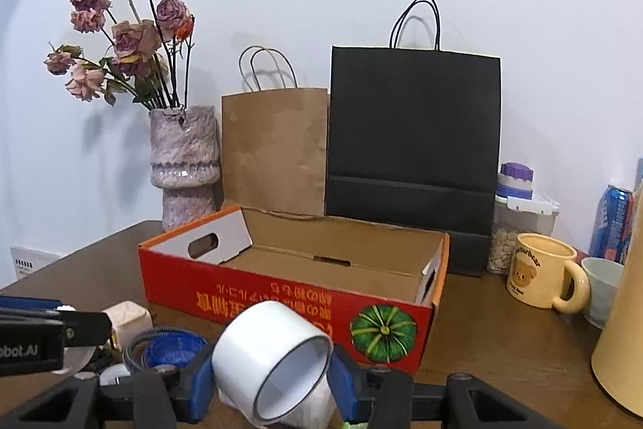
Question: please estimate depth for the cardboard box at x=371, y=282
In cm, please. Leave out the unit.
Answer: 49.2

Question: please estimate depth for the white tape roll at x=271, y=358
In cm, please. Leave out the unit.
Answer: 11.4

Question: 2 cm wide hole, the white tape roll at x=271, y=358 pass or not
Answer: no

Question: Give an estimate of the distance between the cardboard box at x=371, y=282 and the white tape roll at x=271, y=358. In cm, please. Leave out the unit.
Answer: 40.0

